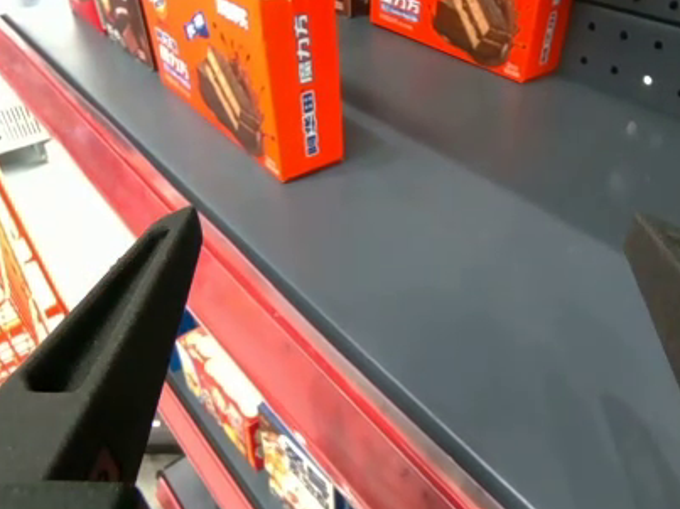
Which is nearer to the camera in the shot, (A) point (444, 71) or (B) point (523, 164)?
(B) point (523, 164)

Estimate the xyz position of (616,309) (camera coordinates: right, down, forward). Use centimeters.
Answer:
(12.4, 2.5, 24.0)

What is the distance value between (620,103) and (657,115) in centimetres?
2.7

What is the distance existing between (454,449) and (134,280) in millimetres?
141

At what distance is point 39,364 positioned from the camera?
3.28 inches

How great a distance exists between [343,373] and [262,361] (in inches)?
2.48

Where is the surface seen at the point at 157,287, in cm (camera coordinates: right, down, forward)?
(-3.2, 0.6, 10.1)

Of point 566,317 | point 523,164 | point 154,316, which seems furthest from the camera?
point 523,164

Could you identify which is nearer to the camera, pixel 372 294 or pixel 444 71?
pixel 372 294

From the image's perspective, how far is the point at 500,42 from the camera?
405 mm

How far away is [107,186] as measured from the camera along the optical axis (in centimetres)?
37.8

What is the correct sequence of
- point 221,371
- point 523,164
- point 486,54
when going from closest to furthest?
point 523,164 < point 486,54 < point 221,371

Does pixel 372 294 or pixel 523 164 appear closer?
pixel 372 294

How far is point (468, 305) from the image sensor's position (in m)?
0.244

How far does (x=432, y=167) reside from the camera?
0.324 m

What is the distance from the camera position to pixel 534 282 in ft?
0.832

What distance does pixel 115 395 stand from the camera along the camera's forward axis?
0.277ft

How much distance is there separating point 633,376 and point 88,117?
356 millimetres

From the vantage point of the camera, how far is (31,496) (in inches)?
2.52

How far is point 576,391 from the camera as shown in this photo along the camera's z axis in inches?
8.30

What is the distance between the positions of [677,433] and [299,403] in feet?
0.513

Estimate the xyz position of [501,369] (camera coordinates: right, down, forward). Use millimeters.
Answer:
(66, 46, 219)

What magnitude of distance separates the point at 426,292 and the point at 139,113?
0.237 metres
